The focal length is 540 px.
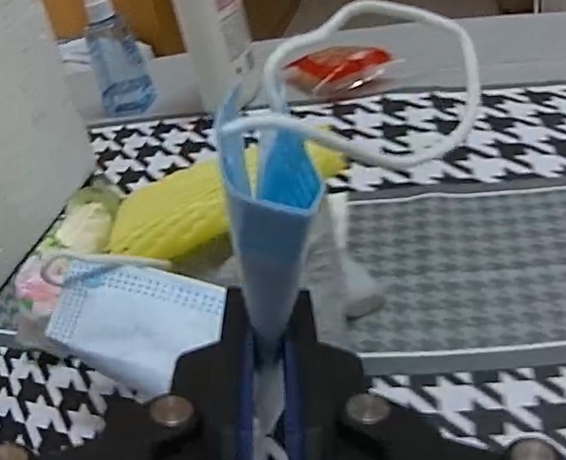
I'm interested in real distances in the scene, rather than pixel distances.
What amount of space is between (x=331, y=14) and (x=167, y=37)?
5.780 ft

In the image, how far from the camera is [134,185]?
1.168 feet

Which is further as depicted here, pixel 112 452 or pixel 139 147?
pixel 139 147

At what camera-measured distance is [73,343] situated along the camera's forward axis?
16.8 cm

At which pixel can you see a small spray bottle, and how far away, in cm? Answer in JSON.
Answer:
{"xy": [112, 59], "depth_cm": 42.9}

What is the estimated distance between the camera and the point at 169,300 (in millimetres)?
174

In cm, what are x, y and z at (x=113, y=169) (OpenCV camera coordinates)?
(-12.4, -4.3, 38.0)

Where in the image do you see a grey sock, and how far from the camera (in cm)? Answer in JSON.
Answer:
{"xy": [362, 295], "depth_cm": 22.7}

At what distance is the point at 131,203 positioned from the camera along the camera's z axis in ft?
0.865

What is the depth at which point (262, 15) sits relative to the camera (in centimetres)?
246.3

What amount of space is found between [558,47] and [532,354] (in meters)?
0.321

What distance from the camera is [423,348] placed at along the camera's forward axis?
20.9 centimetres

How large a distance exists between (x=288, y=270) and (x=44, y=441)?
0.175 m

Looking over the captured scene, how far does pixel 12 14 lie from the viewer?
283mm

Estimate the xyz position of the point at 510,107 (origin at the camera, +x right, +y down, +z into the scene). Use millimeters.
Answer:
(157, -81, 340)

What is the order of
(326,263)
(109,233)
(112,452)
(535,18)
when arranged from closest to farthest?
(112,452)
(326,263)
(109,233)
(535,18)

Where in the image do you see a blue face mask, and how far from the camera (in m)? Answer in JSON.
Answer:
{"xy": [269, 220], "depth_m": 0.080}

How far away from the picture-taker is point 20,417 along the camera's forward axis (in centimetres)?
21.4

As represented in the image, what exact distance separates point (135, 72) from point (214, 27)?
0.364 feet
